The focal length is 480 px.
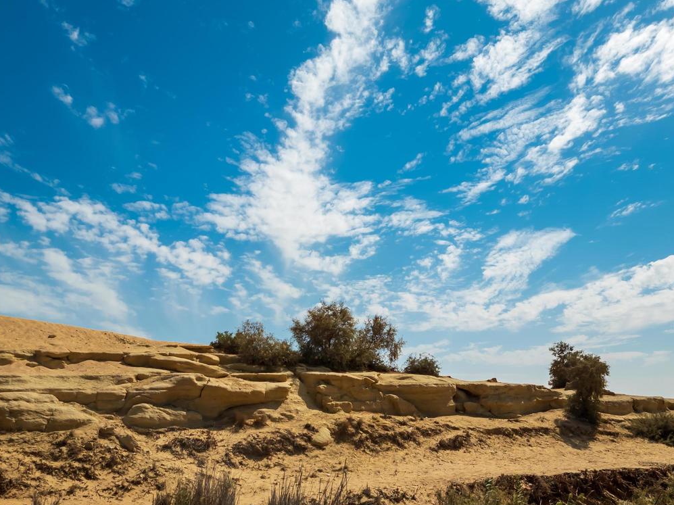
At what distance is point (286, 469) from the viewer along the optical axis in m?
10.8

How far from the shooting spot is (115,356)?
1324 cm

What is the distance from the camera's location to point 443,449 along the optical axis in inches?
520

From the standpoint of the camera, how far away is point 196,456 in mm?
10434

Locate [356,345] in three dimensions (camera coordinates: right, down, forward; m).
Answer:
(0.68, 3.35, 16.96)

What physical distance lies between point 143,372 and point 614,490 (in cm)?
1182

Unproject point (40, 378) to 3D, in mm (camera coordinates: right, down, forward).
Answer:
(-6907, 2963, 10945)

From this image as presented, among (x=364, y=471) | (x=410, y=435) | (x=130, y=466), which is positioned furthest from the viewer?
(x=410, y=435)

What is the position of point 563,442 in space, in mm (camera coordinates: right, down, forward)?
(7128, 6045, 15055)

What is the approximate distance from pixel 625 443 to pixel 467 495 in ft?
31.7

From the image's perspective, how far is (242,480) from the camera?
32.5ft

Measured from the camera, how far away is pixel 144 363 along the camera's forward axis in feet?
43.0

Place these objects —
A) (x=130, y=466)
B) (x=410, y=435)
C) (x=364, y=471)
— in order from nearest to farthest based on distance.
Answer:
1. (x=130, y=466)
2. (x=364, y=471)
3. (x=410, y=435)

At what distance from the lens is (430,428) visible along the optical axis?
45.6 feet

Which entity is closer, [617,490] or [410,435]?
[617,490]

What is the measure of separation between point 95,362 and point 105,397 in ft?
7.25

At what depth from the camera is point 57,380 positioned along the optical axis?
1103 centimetres

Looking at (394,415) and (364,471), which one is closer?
(364,471)

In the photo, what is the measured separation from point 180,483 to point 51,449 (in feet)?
10.4

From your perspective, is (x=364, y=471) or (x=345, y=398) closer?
(x=364, y=471)

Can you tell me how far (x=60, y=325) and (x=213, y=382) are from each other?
9159 millimetres

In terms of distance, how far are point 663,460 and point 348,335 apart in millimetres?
9909

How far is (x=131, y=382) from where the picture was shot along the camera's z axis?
11793 mm
